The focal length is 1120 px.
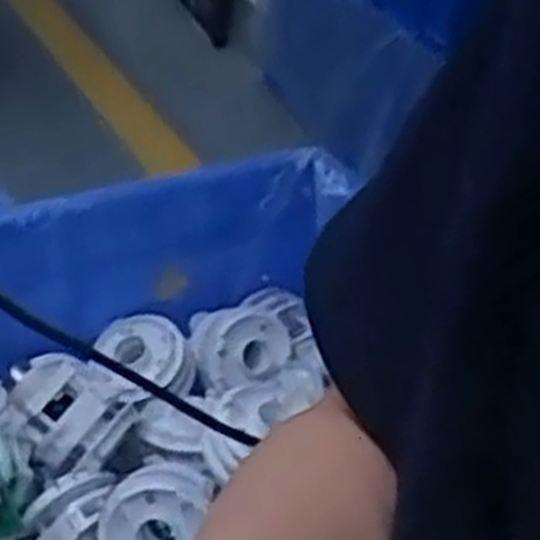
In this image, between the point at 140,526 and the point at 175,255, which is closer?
the point at 140,526

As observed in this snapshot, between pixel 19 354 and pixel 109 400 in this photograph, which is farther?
pixel 19 354

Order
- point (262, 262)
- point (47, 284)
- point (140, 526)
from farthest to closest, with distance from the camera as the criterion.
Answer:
point (262, 262), point (47, 284), point (140, 526)

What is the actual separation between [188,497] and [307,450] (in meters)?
0.335

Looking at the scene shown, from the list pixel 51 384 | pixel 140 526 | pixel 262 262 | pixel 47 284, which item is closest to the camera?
pixel 140 526

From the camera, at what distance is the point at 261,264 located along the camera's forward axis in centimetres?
86.0

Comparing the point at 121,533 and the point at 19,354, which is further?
the point at 19,354

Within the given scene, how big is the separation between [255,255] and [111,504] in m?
0.268

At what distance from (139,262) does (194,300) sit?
5.7 cm

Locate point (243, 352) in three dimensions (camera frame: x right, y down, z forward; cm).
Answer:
(-1.9, 6.1, 81.2)

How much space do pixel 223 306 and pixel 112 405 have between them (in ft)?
0.558

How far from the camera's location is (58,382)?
0.710m

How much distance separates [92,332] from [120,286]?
40 mm

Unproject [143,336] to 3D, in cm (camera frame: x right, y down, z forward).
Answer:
(-9.2, 4.9, 80.5)

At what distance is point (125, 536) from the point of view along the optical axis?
2.107 feet

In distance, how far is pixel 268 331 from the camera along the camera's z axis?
828 mm

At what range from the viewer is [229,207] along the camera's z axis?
0.833 metres

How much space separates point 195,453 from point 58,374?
0.102 meters

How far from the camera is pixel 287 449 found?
0.326 meters

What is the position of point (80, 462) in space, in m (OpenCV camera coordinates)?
(-0.120, 0.121, 0.693)

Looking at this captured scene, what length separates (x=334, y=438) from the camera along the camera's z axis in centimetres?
32.4

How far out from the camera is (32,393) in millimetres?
707

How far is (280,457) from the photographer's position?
0.322 meters
